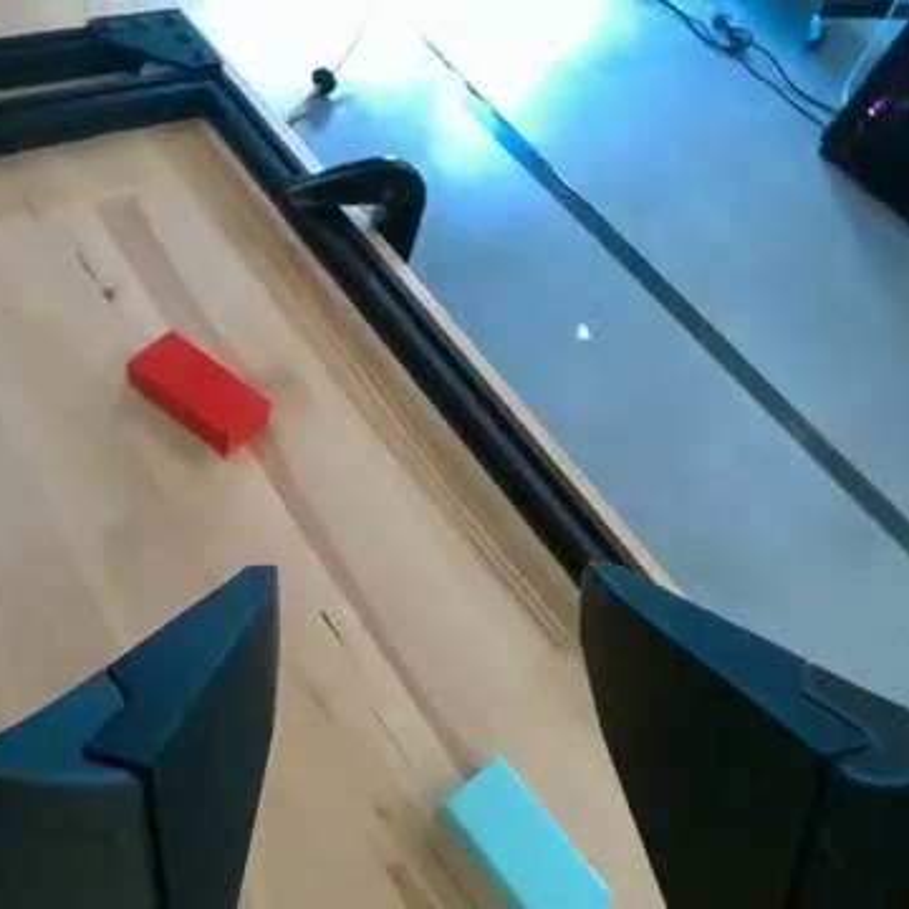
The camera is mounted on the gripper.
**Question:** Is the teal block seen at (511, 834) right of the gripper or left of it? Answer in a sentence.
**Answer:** To line up with the teal block seen at (511, 834), the gripper must shift right.

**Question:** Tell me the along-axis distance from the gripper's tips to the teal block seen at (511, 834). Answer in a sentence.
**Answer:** Depth-wise, along the approach, the teal block seen at (511, 834) lies in front of the fingers by 131mm.

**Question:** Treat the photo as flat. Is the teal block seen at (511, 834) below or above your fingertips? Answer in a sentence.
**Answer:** In the photo, the teal block seen at (511, 834) is below the fingertips.

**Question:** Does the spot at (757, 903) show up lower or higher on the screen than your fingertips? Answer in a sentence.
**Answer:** The spot at (757, 903) is lower in the shot.

